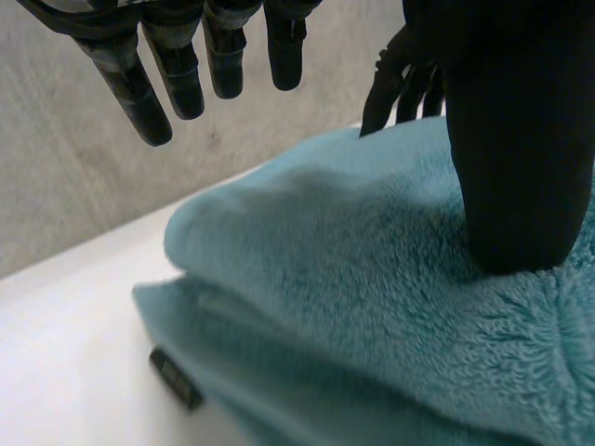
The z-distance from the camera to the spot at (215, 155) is 625 millimeters.
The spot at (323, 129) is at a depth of 748 millimeters.
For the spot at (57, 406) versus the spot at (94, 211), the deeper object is the spot at (94, 211).
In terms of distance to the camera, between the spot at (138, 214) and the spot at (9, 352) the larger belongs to the spot at (138, 214).
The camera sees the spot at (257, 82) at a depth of 653 millimeters.
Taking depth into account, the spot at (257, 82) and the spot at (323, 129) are 168 millimeters apart.
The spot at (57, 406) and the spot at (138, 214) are 389 millimeters apart.
